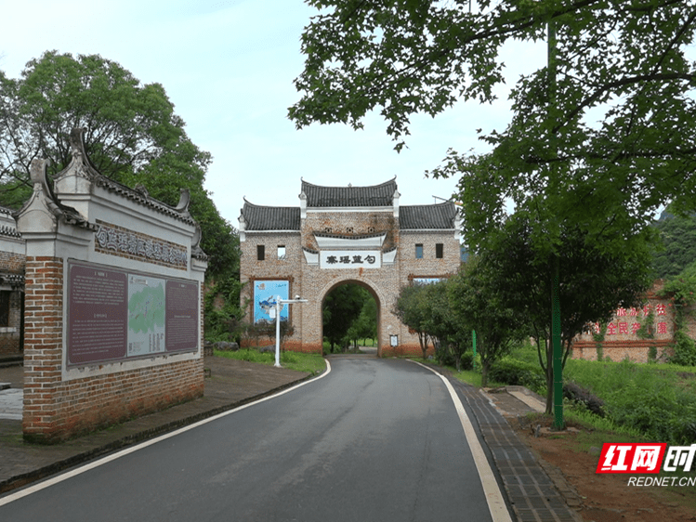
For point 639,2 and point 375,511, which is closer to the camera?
point 375,511

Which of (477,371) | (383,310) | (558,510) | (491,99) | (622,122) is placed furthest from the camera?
(383,310)

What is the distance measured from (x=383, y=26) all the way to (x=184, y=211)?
637 cm

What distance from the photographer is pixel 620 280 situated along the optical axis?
9.50m

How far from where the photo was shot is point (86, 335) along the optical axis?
8496mm

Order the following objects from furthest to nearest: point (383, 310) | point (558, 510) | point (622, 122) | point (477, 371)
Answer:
point (383, 310)
point (477, 371)
point (622, 122)
point (558, 510)

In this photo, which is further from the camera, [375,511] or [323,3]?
[323,3]

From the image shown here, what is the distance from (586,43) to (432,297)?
20172 mm

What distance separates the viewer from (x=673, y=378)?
1291 centimetres

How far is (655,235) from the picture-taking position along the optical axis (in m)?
8.09

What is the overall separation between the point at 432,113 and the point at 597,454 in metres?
4.81

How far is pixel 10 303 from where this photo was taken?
21872 mm

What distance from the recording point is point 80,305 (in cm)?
839

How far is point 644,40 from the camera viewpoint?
24.6 feet

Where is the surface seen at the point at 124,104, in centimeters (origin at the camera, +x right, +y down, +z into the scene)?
(-1076, -755, 2957)

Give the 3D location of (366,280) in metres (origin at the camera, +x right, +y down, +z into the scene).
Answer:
(1.22, 1.25, 40.35)

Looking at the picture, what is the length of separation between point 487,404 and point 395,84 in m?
8.05

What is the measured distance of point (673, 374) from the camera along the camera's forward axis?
1417 cm

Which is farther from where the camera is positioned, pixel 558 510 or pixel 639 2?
pixel 639 2

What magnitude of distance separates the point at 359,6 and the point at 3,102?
2934cm

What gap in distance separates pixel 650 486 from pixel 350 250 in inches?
1360

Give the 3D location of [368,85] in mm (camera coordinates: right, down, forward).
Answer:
(251, -2157, 7564)

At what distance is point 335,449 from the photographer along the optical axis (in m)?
8.04
